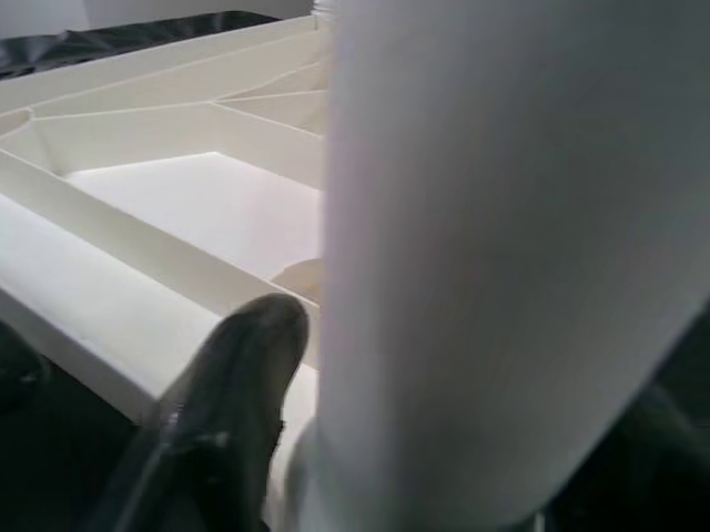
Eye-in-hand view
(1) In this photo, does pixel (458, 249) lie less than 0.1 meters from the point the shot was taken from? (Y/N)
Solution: Y.
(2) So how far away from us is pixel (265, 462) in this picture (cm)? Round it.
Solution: Approximately 6 centimeters.
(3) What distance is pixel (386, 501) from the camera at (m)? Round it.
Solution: Approximately 0.06 meters.
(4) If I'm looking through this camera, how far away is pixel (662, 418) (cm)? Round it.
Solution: Approximately 6 centimeters.
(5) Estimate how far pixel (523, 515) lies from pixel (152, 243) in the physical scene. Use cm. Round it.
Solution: Approximately 15 centimeters.
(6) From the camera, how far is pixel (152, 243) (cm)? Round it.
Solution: Approximately 17 centimeters.
